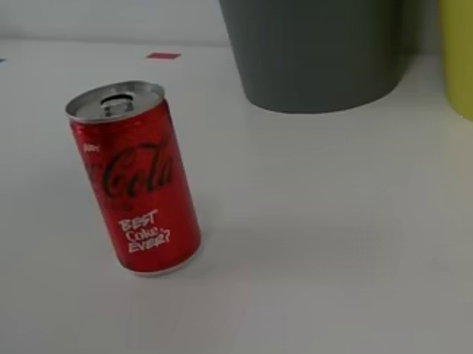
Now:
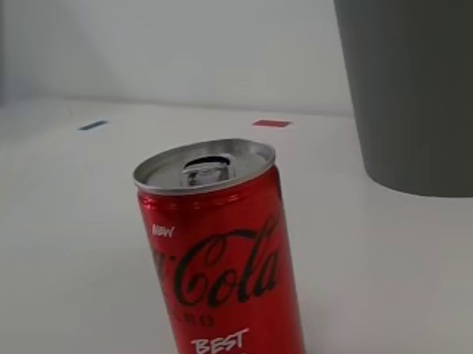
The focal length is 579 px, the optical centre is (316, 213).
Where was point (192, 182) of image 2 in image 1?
[108, 113]
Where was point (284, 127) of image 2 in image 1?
[174, 59]
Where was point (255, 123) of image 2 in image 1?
[148, 56]
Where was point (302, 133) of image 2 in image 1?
[191, 64]
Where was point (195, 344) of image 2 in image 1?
[121, 223]
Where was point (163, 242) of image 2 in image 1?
[92, 155]
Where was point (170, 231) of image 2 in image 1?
[97, 148]
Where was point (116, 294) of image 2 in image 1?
[48, 205]
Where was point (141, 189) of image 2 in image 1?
[72, 120]
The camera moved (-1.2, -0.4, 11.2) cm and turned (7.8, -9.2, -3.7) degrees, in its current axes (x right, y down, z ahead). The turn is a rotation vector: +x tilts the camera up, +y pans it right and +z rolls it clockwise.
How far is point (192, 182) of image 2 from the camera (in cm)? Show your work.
In image 1: (108, 113)
Lens distortion: small
Without the rotation = (108, 113) rotated by (-7.8, 9.2, 3.7) degrees = (214, 186)
Disparity in x = 214 - 192 = 22 px
Pixels from centre = 214 - 316 = -102 px
Depth = (focal length * move right - pixels from centre * move ahead) / disparity = (579 * (-1.2) - (-102) * 11.2) / 22 = (-694.8 - (-1142.4)) / 22 = 447.6 / 22 = 20.3 cm
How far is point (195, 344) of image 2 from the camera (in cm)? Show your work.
In image 1: (121, 223)
Lens distortion: small
Without the rotation = (121, 223) rotated by (-7.8, 9.2, 3.7) degrees = (216, 291)
Disparity in y = 291 - 344 = -53 px
Pixels from centre = 291 - 213 = 78 px
Depth = (focal length * move down - pixels from centre * move ahead) / disparity = (579 * (-0.4) - 78 * 11.2) / (-53) = (-231.6 - 873.6) / (-53) = -1105.2 / (-53) = 20.9 cm
